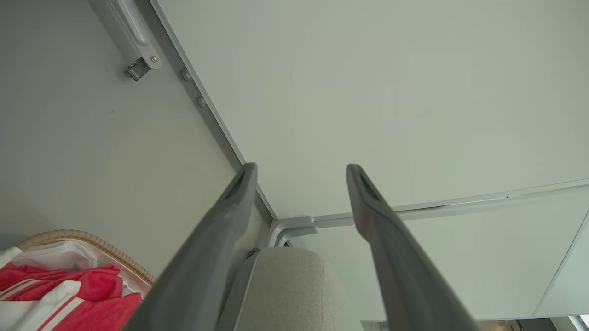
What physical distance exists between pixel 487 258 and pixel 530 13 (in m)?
0.921

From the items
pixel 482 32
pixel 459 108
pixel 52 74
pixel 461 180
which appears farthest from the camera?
pixel 461 180

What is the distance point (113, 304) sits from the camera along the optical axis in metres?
0.282

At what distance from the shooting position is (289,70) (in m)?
0.664

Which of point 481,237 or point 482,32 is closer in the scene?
point 482,32

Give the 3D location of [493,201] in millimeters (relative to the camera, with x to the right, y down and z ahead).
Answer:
(703, 97, 767)

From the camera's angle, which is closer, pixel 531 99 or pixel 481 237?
pixel 531 99

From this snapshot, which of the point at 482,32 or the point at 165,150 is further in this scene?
the point at 165,150

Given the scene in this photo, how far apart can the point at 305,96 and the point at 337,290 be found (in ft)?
2.065

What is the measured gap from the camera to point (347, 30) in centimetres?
57.1

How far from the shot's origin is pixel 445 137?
67.7 cm

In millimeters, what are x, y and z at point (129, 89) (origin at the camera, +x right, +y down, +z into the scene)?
(-439, -226, 580)

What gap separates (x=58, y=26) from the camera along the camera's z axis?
0.444m

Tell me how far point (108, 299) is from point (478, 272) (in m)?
1.345

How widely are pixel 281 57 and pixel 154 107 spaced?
39.9 centimetres

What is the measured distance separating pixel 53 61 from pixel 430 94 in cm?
89.1

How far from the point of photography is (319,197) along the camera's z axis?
0.937 meters

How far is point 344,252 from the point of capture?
3.669 ft

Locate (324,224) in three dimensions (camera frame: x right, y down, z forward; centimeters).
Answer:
(13.7, 22.6, 101.8)

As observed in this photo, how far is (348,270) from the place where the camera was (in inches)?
47.13

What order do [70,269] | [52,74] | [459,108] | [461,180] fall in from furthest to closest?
1. [461,180]
2. [459,108]
3. [52,74]
4. [70,269]

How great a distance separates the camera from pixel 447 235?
0.897 meters

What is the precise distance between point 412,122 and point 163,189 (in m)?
0.752
